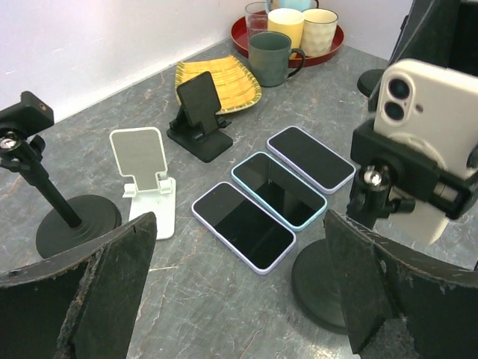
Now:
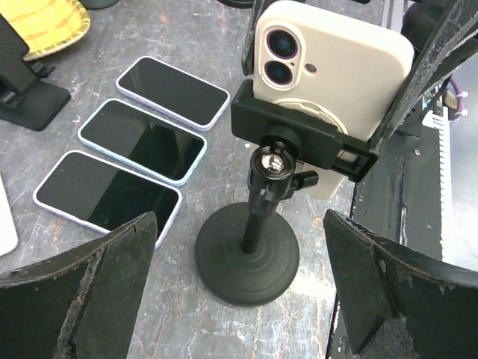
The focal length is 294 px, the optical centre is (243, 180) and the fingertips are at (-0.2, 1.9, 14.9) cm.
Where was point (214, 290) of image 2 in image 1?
[303, 328]
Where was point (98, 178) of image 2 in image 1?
[237, 206]
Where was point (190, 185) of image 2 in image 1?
[305, 233]
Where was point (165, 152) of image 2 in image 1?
[291, 201]
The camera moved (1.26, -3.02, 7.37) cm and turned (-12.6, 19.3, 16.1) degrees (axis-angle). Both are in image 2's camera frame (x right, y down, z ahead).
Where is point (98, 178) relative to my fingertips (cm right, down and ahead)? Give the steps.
In image 1: (237, 206)
Lens distortion: small
Without the rotation = (237, 206) rotated by (12.6, -19.3, -16.1) degrees = (133, 156)
Parallax in x = 133 - 98 = 35 px
Pixels from centre = 133 - 243 = -110 px
Depth = (focal length * move right - pixels from centre * move ahead) / parallax = (294 * 1.26 - (-110) * 7.37) / 35 = (370.44 - (-810.7)) / 35 = 1181.14 / 35 = 33.7 cm
Right of the camera = (x - centre x) * depth / focal length = (98 - 243) * 33.7 / 294 = -16.6 cm
Down from the camera = (y - centre y) * depth / focal length = (178 - 180) * 33.7 / 294 = -0.2 cm
From the fingertips = (right, down, depth) - fingertips = (-16.6, -0.2, 33.7) - (-0.2, 1.9, 14.9) = (-16.4, -2.1, 18.8) cm
If I closed now, would that point be between the fingertips? no
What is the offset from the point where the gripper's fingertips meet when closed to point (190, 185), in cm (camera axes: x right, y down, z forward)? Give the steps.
In image 1: (305, 233)
Lens distortion: small
Without the rotation = (305, 233) rotated by (12.6, -19.3, -16.1) degrees = (209, 163)
Parallax in y = 163 - 185 = -22 px
Pixels from centre = 163 - 180 = -17 px
Depth = (focal length * move down - pixels from centre * move ahead) / parallax = (294 * (-3.02) - (-17) * 7.37) / (-22) = (-887.88 - (-125.29)) / (-22) = -762.59 / (-22) = 34.7 cm
Right of the camera = (x - centre x) * depth / focal length = (190 - 243) * 34.7 / 294 = -6.3 cm
Down from the camera = (y - centre y) * depth / focal length = (185 - 180) * 34.7 / 294 = 0.6 cm
From the fingertips = (right, down, depth) - fingertips = (-6.3, 0.6, 34.7) - (-0.2, 1.9, 14.9) = (-6.1, -1.3, 19.8) cm
If I closed now, would that point be between the fingertips? no
